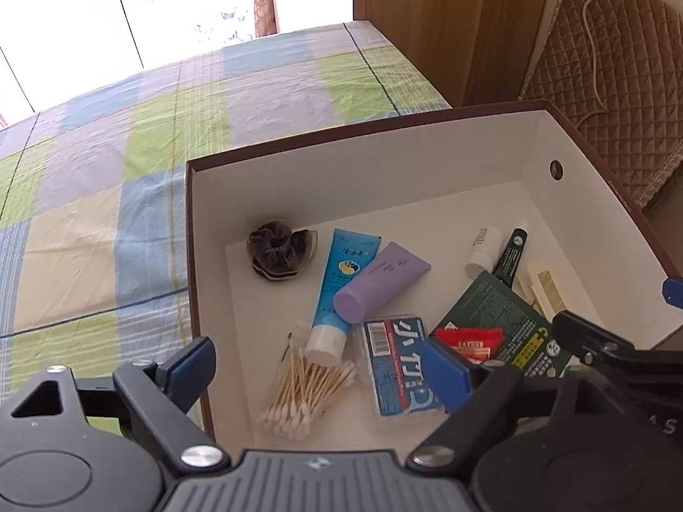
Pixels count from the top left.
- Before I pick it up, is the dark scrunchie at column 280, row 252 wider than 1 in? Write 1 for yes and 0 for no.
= 1
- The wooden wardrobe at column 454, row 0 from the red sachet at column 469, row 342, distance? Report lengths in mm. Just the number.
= 719
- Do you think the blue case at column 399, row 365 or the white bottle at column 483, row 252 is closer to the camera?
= blue case
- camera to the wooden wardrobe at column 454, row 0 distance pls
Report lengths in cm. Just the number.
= 66.5
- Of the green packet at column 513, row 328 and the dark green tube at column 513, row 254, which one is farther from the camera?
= dark green tube
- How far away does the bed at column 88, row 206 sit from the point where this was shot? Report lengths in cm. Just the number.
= 43.5
